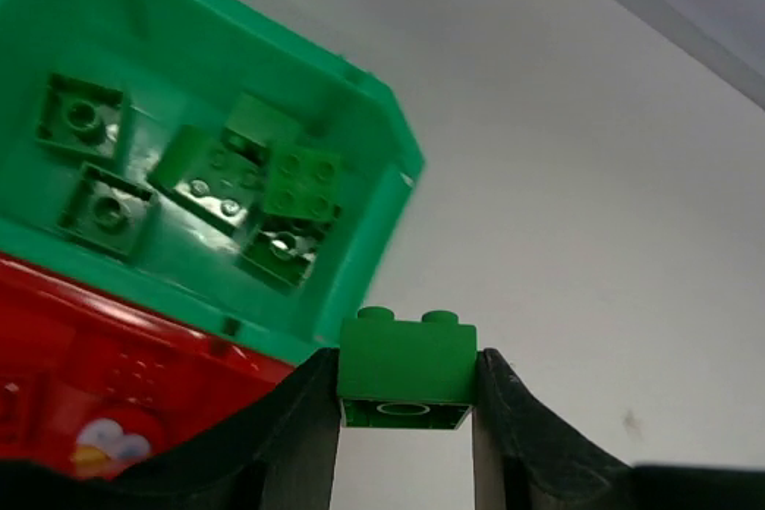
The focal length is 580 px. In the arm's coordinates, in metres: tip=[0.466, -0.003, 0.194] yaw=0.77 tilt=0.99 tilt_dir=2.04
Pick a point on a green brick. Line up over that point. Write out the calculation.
Green brick: pixel (406, 372)
Where the gripper would land: (400, 362)
Gap right in the picture ≈ -0.006 m
Gap up in the picture ≈ -0.001 m
Picture right, in the arm's axes = (cos(yaw), sin(yaw)) = (cos(0.77), sin(0.77)) = (0.718, 0.696)
Picture up, in the arm's axes = (-sin(yaw), cos(yaw)) = (-0.696, 0.718)
Move = gap right × picture right + gap up × picture up = -0.006 × (0.718, 0.696) + (-0.001) × (-0.696, 0.718) = (-0.004, -0.005) m
Goal = tip + move = (0.466, -0.003) + (-0.004, -0.005) = (0.462, -0.008) m
Length of the move = √((-0.004)² + (-0.005)²) = 0.006 m
Already lined up (within 0.02 m)? 0.006 < 0.02, so yes
